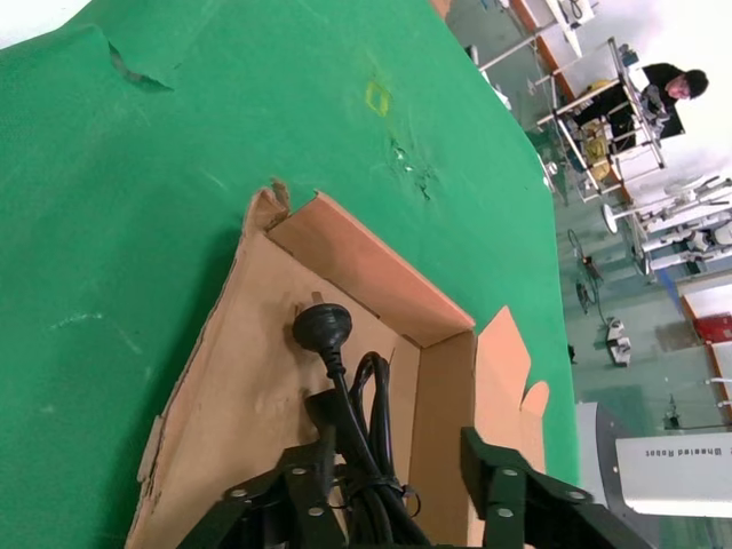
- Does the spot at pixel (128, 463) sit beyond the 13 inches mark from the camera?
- No.
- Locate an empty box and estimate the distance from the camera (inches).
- I don't see any empty box in this image.
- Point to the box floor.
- (228, 376)
